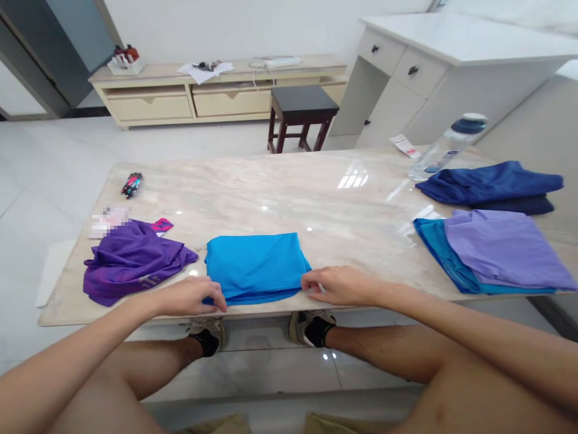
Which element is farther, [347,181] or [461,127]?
[347,181]

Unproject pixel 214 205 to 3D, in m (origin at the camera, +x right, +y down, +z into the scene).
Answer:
(-0.225, -0.044, 0.652)

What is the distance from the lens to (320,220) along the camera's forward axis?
2.137 feet

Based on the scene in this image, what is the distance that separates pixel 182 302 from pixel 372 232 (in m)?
0.518

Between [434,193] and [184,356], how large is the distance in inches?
35.13

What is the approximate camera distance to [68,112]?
204.4 cm

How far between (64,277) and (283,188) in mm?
666

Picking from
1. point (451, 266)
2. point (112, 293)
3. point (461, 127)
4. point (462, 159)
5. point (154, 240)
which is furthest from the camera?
point (462, 159)

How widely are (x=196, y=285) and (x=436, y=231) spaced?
58.4 cm

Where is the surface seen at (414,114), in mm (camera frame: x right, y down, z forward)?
(463, -516, 1059)

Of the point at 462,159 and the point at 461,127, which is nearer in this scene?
the point at 461,127

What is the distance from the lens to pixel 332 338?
0.597 m

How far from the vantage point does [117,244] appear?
0.465 meters

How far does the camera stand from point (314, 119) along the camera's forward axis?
124.8 centimetres

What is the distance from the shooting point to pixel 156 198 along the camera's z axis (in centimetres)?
65.0

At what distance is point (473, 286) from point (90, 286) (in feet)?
2.644

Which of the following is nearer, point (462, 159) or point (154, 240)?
point (154, 240)

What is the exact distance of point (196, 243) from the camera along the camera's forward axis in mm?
539

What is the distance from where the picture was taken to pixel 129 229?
518 mm

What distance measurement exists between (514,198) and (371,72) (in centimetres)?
108.7

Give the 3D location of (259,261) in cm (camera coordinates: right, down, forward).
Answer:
(-6.7, 13.2, 48.9)

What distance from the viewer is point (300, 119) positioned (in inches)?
48.38

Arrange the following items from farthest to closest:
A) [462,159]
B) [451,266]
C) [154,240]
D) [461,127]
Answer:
[462,159] → [461,127] → [451,266] → [154,240]
